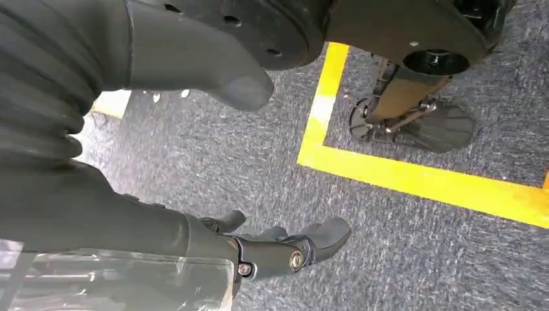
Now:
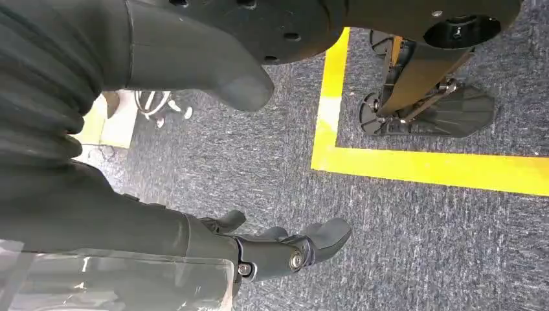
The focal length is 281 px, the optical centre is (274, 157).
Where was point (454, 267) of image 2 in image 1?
[414, 273]
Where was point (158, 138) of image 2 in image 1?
[152, 113]
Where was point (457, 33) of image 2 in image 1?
[435, 61]
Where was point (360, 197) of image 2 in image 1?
[339, 197]
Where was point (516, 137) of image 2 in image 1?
[489, 159]
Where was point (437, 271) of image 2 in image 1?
[399, 275]
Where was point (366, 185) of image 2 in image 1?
[346, 186]
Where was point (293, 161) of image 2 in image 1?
[281, 154]
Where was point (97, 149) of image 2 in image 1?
[90, 115]
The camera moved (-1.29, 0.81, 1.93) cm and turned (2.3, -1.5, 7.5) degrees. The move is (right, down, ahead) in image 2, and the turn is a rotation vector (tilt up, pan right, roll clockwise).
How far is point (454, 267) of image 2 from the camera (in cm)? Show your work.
Match in image 1: (414, 273)
Lens distortion: small
With the camera's turn undone = (414, 273) rotated by (-2.3, 1.5, -7.5) degrees = (441, 268)
Shift in x = 441 - 454 = -13 px
Pixels from centre = 441 - 274 = 167 px
Depth = (focal length * move right - pixels from centre * move ahead) / shift = (281 * (-1.29) - 167 * 1.93) / (-13) = (-362.49 - 322.31) / (-13) = -684.8 / (-13) = 52.7 cm
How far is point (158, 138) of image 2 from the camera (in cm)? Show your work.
Match in image 1: (152, 113)
Lens distortion: small
With the camera's turn undone = (152, 113) rotated by (-2.3, 1.5, -7.5) degrees = (157, 140)
Shift in y = 140 - 138 = 2 px, too small to triangulate
Depth by eye ≈ 122.8 cm
